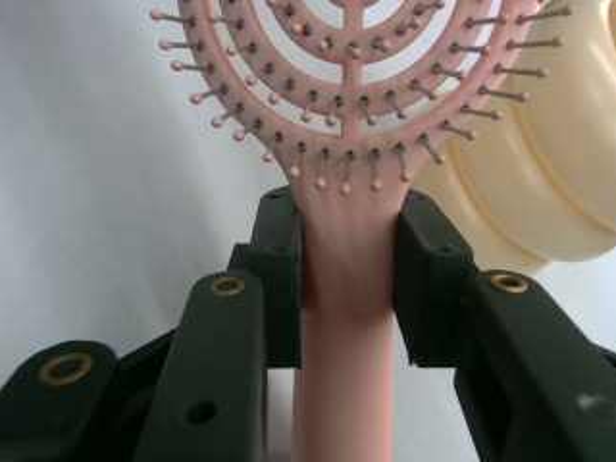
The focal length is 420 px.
Out of the point at (77, 62) and the point at (370, 405), the one further from the camera is the point at (77, 62).
The camera sees the point at (154, 362) at a depth of 70 mm.
Comparing how far the point at (135, 407) and the point at (172, 253) are from the camera, the nearer is the point at (135, 407).
From where the picture was taken, the point at (276, 395) is about 140 mm away.
From the lens, the point at (462, 201) is about 180 mm away.
